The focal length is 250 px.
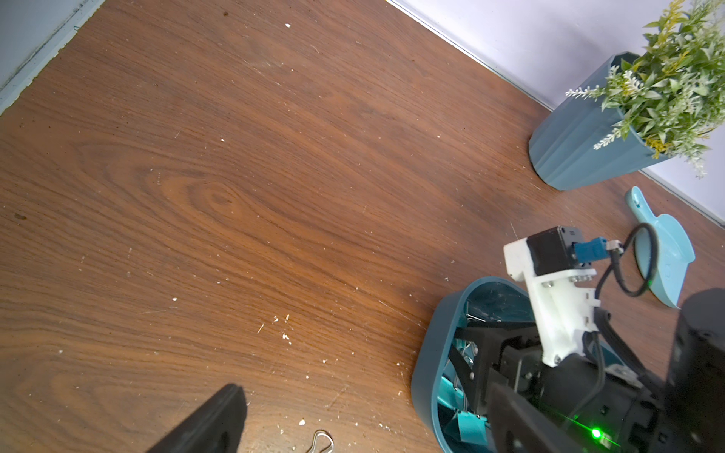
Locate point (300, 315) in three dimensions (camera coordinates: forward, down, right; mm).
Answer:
(258, 70, -63)

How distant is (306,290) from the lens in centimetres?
26.4

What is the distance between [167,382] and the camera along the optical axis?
215 millimetres

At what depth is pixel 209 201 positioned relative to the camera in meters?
0.26

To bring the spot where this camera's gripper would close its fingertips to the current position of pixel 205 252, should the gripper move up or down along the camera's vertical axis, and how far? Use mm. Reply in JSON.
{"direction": "up", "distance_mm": 41}

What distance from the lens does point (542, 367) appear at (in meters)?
0.19

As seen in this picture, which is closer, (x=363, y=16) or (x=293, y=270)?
(x=293, y=270)

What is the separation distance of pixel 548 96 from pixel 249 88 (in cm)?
49.6

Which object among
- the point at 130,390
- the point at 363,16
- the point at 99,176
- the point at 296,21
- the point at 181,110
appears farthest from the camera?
the point at 363,16

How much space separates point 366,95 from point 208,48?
190 mm

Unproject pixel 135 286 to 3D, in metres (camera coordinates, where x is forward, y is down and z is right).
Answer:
(0.222, 0.036, -0.199)

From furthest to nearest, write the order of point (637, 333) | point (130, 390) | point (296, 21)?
point (637, 333) → point (296, 21) → point (130, 390)

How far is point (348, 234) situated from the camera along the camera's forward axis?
291 millimetres

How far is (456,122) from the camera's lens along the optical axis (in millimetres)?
383

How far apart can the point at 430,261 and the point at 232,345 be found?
22.9 cm

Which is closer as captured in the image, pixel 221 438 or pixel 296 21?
pixel 221 438

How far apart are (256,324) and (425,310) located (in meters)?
0.18

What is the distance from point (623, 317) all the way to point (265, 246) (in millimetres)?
547

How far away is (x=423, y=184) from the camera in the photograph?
0.34m

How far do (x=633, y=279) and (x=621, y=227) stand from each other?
86 mm

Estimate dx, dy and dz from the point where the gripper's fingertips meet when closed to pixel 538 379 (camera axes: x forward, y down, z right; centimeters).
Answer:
(8.9, 4.3, 12.8)

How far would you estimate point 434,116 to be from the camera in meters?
0.37

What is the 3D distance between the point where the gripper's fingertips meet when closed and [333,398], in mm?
183

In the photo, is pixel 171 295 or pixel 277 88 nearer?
pixel 171 295

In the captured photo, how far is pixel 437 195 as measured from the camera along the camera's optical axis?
13.42 inches

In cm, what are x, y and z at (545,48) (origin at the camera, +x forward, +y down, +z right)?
(40.1, -28.5, 28.7)

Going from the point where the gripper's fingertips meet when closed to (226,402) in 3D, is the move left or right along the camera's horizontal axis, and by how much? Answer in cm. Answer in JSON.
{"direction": "left", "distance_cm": 4.3}
